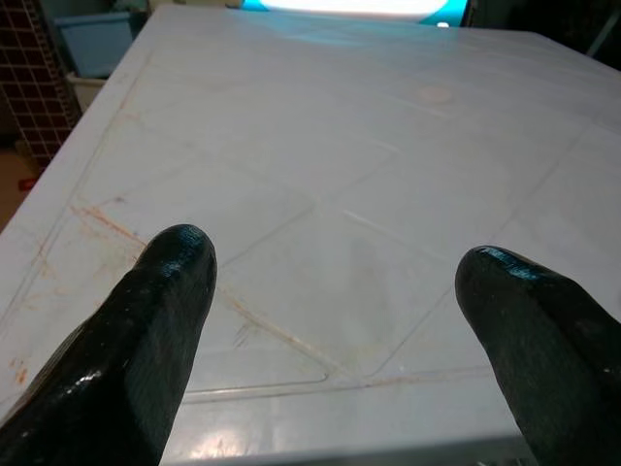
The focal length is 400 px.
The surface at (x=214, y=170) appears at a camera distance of 32 centimeters.
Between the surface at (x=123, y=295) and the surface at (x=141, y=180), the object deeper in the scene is the surface at (x=141, y=180).
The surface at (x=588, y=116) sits 48 centimeters from the camera.
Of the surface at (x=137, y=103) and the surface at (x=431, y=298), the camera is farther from the surface at (x=137, y=103).
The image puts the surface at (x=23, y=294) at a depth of 22 centimeters.
